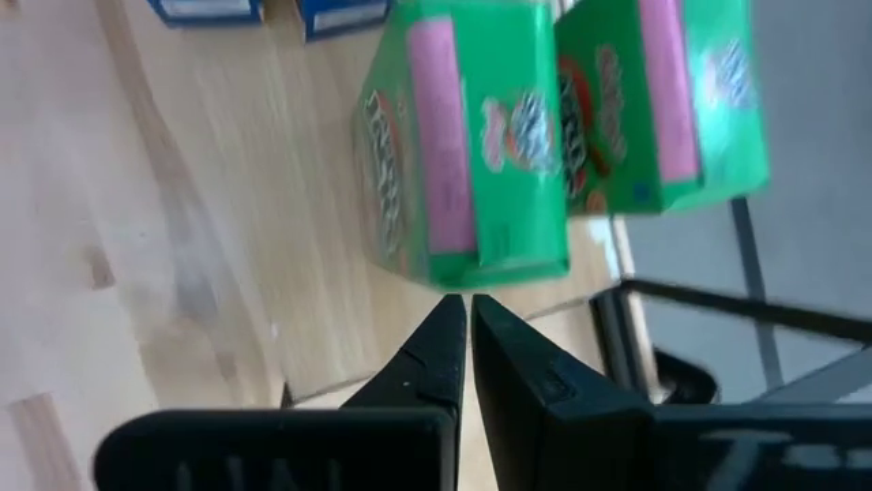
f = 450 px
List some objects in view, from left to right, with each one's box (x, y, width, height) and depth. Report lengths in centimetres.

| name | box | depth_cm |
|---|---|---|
| green snack box | [353, 0, 217, 289] | 10.5 |
| green snack box | [556, 0, 212, 214] | 12.5 |

